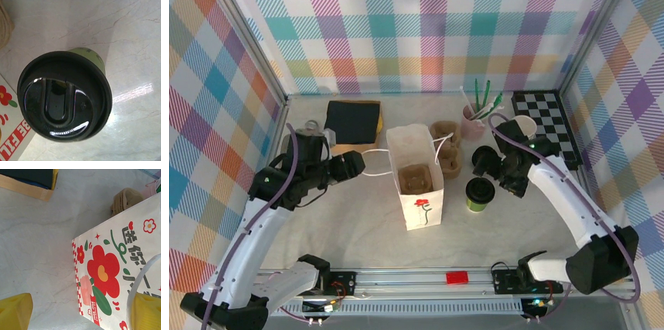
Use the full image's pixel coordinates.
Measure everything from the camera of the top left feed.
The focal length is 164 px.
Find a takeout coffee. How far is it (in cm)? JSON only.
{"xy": [64, 95], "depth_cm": 13.0}
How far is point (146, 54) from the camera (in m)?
0.226
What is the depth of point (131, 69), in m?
0.237
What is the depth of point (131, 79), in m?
0.241
